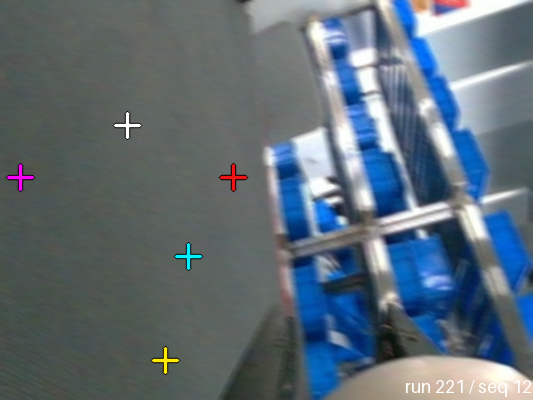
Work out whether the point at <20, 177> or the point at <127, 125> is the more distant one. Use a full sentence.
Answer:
For the point at <20, 177> versus the point at <127, 125>, the deeper object is the point at <127, 125>.
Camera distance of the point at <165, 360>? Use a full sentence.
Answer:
The camera sees the point at <165, 360> at a depth of 43.5 centimeters.
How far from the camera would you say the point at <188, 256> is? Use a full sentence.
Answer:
In this image, the depth of the point at <188, 256> is roughly 55.0 centimeters.
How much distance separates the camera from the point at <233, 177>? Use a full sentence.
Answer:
From the viewpoint of this photo, the point at <233, 177> is 82.2 centimeters away.
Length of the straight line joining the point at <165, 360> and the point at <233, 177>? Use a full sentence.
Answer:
The point at <233, 177> lies at a distance from the point at <165, 360> of about 41.7 centimeters.
